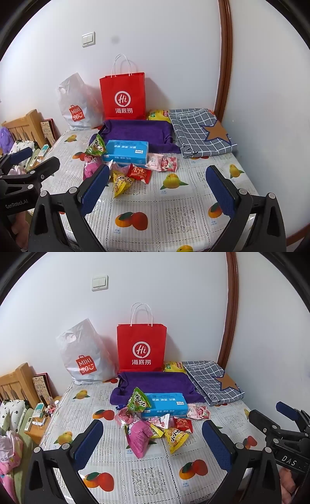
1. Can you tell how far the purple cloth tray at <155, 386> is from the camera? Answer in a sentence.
From where the picture was taken, the purple cloth tray at <155, 386> is about 0.567 meters away.
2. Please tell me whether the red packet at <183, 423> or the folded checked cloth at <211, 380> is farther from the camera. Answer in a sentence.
Comparing how far the red packet at <183, 423> and the folded checked cloth at <211, 380> are from the camera, the farther is the folded checked cloth.
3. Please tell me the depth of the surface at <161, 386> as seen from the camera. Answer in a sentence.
Relative to the camera, the surface at <161, 386> sits at a depth of 0.562 meters.
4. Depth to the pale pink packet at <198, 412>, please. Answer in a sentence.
The picture puts the pale pink packet at <198, 412> at a depth of 0.409 meters.
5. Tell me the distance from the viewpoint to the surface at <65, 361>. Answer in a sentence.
Along the camera's viewing axis, the surface at <65, 361> is 0.468 meters out.
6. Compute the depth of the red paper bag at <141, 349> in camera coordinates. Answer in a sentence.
Seen from the camera, the red paper bag at <141, 349> lies at a depth of 0.554 meters.
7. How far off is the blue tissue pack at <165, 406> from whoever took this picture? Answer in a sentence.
Looking through the camera, the blue tissue pack at <165, 406> is about 0.374 meters away.
